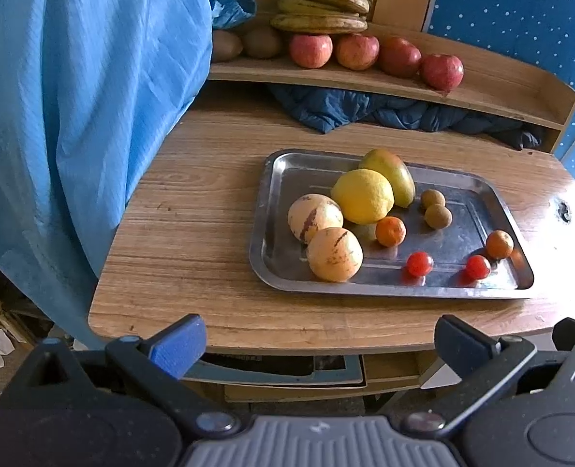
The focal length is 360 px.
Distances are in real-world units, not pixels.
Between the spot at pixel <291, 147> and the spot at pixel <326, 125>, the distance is 71 mm.
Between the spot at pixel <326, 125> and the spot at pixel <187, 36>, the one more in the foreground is the spot at pixel <187, 36>.
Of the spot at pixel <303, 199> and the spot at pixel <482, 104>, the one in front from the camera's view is the spot at pixel <303, 199>.
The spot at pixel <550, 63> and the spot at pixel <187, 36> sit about 672 mm from each other.
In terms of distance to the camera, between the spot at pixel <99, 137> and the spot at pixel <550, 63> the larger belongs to the spot at pixel <550, 63>.
